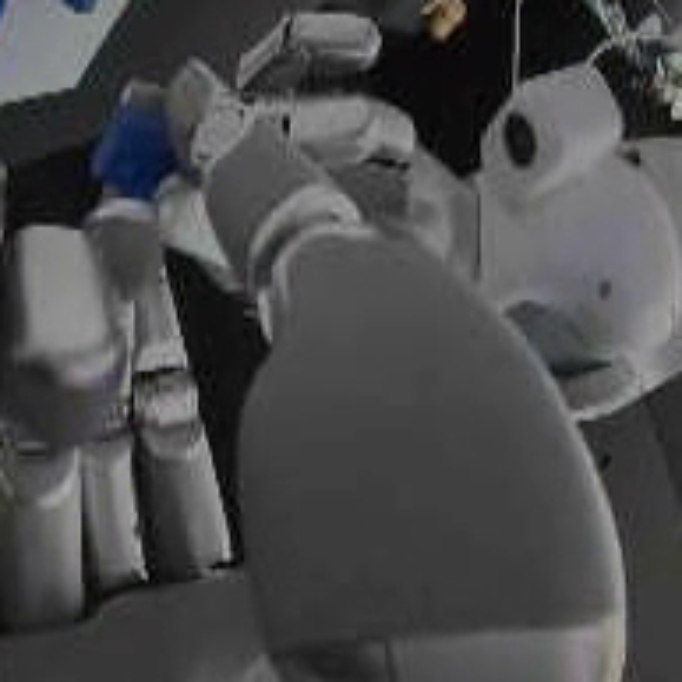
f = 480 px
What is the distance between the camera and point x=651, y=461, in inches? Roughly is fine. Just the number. 74
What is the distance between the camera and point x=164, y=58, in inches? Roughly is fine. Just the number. 16
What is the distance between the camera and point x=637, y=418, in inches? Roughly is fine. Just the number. 81
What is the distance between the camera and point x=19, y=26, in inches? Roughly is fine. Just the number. 8
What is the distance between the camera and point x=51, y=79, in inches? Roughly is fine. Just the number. 11
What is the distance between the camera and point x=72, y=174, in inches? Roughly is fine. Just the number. 27
